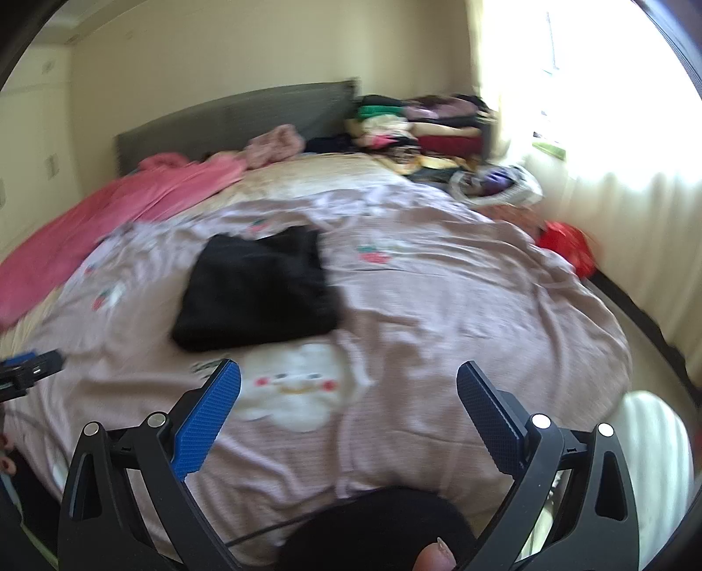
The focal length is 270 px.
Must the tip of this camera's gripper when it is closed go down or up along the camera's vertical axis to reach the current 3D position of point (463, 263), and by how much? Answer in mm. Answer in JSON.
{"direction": "up", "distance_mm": 77}

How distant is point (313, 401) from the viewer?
9.15 inches

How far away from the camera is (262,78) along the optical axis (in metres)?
1.70

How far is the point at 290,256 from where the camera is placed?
1.170 feet

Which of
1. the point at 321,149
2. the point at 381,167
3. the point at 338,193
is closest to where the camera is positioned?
the point at 338,193

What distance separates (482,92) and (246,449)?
2.38 m

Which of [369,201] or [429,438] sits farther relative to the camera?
[369,201]

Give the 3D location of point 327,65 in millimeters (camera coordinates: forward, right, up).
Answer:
(1751, -192, 1945)

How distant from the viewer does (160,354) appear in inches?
10.57

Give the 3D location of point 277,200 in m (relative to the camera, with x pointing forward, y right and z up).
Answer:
(0.703, -0.200, 0.245)

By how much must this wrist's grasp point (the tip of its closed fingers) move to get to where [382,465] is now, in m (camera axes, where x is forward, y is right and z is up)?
(0.057, 0.026, -0.109)

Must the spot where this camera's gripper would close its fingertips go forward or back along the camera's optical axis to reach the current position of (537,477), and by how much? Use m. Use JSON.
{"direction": "back", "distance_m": 0.089}

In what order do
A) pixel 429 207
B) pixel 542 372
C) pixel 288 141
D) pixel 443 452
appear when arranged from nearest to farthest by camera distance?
1. pixel 443 452
2. pixel 542 372
3. pixel 429 207
4. pixel 288 141

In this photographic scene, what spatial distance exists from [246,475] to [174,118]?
249.1cm

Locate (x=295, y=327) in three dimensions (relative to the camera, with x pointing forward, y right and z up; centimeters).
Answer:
(29.0, -5.9, -4.3)

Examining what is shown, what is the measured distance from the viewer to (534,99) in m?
1.10

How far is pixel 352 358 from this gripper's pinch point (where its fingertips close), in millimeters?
136

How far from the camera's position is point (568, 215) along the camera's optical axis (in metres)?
1.12

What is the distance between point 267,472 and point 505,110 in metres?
2.04

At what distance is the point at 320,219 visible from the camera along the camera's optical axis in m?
0.56

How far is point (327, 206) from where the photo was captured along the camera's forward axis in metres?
0.67

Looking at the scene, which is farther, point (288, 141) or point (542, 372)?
point (288, 141)

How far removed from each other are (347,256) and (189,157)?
6.803 feet

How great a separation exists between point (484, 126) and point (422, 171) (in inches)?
24.95

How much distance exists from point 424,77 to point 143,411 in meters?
2.93

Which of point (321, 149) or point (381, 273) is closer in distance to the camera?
point (381, 273)

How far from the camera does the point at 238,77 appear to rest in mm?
1633
